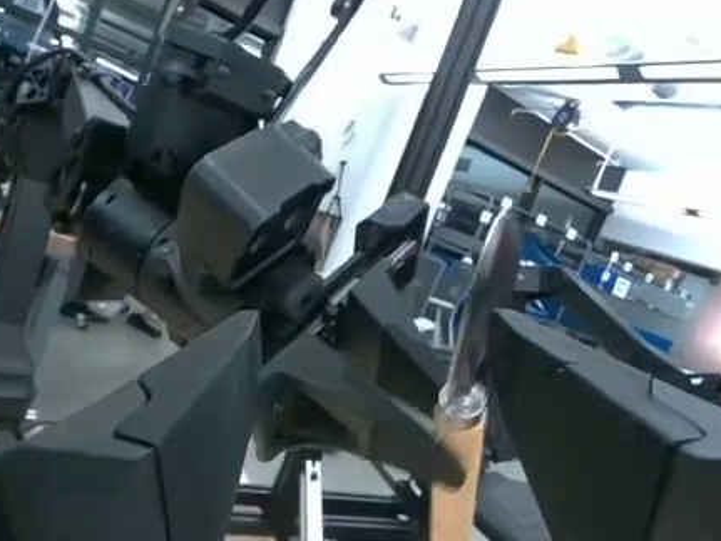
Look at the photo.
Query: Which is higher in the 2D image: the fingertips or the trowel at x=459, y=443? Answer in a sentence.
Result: In the 2D image, the fingertips appear higher than the trowel at x=459, y=443.
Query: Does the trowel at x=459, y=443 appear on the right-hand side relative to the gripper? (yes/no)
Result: Yes.
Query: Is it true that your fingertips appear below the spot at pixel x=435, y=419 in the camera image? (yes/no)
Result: No.
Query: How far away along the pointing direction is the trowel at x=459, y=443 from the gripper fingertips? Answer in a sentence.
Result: In the pointing direction, the distance still to close between the jaws and the trowel at x=459, y=443 is 55 mm.
